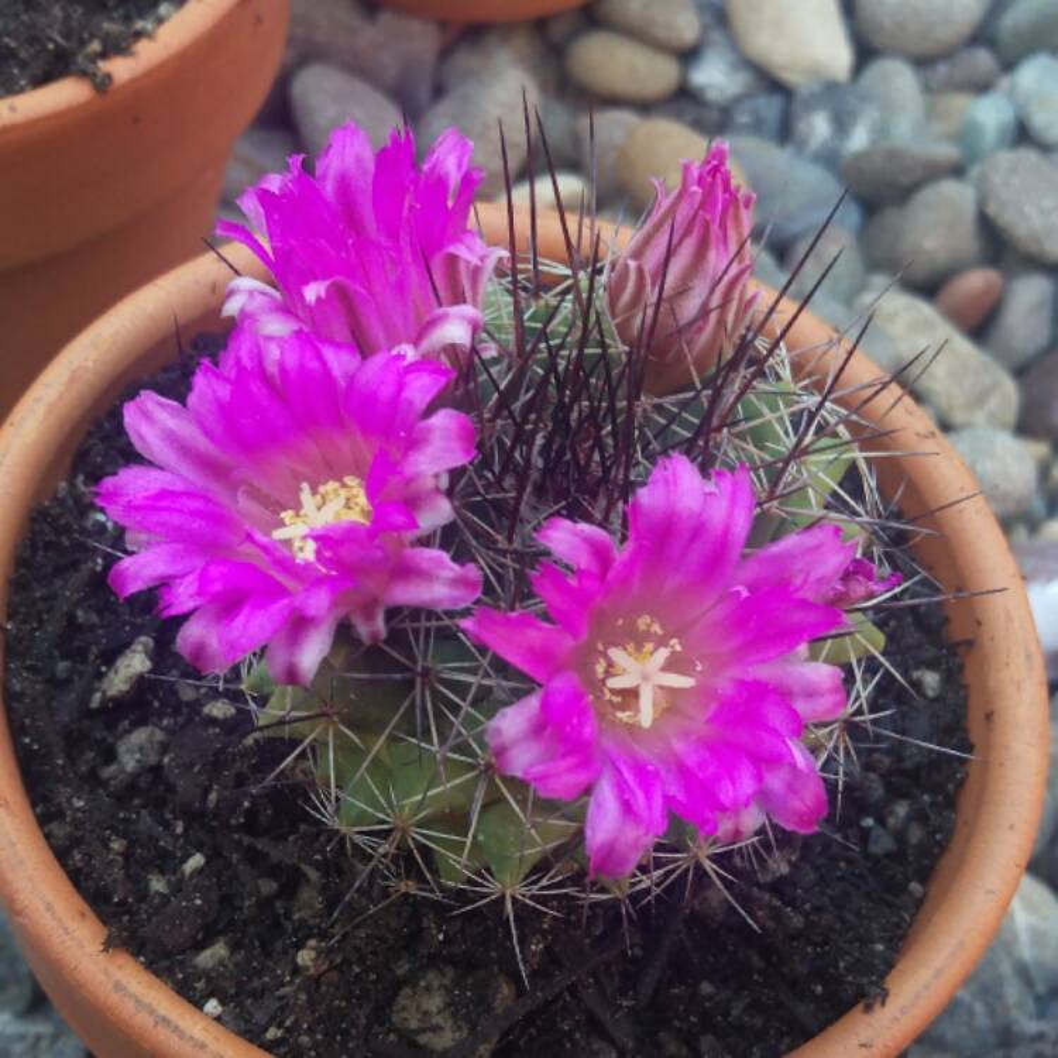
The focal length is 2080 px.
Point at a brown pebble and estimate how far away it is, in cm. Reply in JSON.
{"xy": [971, 296], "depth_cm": 41.7}
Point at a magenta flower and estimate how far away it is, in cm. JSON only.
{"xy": [673, 667], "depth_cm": 19.8}
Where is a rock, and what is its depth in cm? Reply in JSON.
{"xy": [954, 366], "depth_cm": 39.7}
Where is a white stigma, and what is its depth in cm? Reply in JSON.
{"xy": [643, 677], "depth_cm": 18.9}
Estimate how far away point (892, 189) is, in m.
0.44
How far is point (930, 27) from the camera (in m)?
0.46
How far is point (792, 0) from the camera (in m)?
0.46
